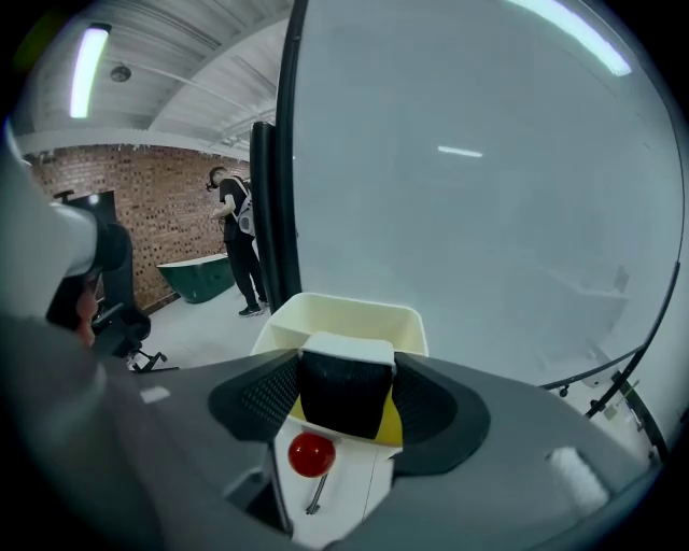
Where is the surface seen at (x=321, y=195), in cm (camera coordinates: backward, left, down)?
(-12.2, 2.0, -6.2)

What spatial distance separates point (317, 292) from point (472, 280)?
0.447ft

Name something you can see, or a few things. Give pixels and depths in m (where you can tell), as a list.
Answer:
- black eraser [345,389]: 0.081 m
- red ball [311,453]

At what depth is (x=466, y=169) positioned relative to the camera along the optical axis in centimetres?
8.6

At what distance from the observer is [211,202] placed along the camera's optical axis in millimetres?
2196

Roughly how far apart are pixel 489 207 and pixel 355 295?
0.128 meters

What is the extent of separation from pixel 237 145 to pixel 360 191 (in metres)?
3.669

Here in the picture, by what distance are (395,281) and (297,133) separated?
0.484 ft

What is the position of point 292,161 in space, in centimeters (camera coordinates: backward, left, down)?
(-11.7, 4.5, -9.3)

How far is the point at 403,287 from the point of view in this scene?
5.11 inches

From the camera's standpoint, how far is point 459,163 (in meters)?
0.086

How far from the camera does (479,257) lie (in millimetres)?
103

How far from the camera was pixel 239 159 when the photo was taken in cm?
242.6

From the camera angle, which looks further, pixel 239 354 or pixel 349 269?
pixel 239 354

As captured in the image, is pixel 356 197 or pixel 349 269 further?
pixel 349 269

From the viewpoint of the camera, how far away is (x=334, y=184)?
11.6 centimetres

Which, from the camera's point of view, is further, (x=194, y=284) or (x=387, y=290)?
(x=194, y=284)

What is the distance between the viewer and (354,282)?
14.1 cm
